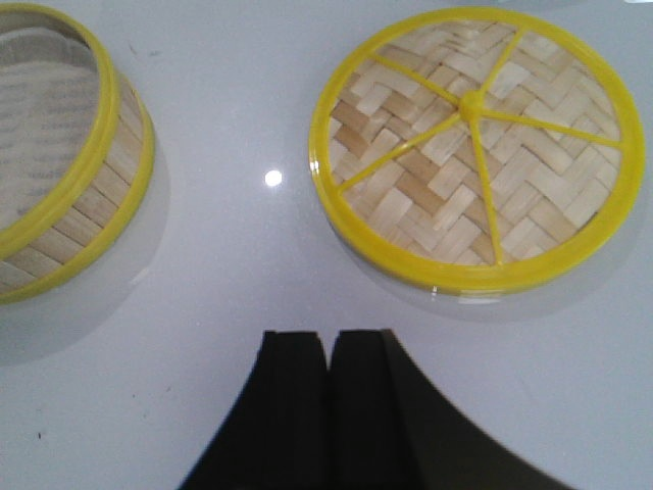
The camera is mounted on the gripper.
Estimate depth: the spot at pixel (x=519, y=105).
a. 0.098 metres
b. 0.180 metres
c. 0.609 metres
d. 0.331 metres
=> d. 0.331 metres
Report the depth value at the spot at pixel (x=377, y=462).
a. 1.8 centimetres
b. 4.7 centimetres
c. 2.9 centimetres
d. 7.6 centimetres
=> d. 7.6 centimetres
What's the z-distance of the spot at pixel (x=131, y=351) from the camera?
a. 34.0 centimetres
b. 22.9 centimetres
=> a. 34.0 centimetres
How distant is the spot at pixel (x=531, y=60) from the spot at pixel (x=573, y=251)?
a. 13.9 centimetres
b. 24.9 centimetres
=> a. 13.9 centimetres
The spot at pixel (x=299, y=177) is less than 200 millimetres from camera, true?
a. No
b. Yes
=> a. No
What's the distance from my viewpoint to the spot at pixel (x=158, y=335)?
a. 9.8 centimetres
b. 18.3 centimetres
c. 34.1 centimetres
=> c. 34.1 centimetres
